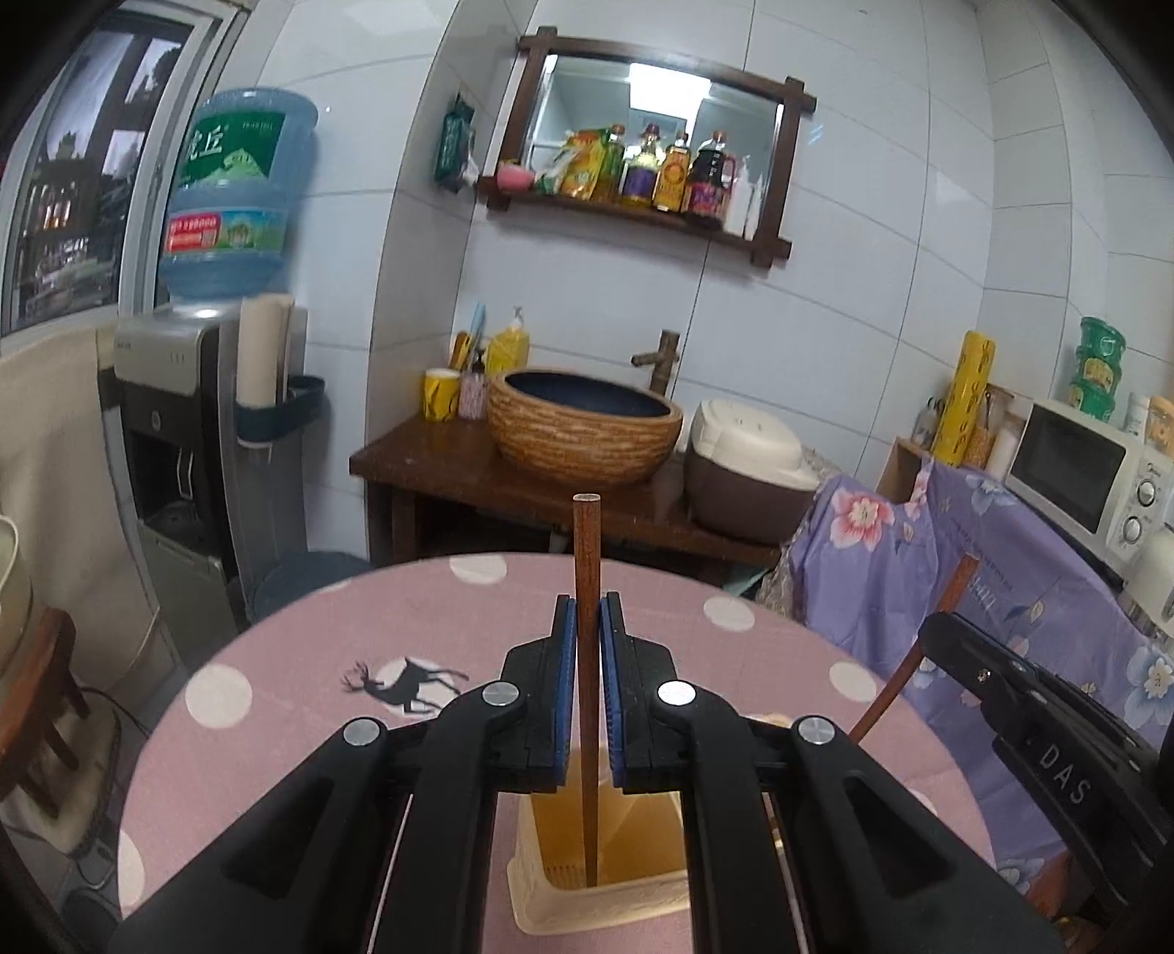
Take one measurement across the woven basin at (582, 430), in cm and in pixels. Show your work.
Physical size ≈ 34.7 cm
Edge pixels: (485, 415), (671, 453)
Size in the image = √((671 − 485)² + (453 − 415)²) = 190 px
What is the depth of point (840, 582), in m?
0.696
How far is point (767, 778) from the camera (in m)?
0.059
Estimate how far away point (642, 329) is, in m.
1.051
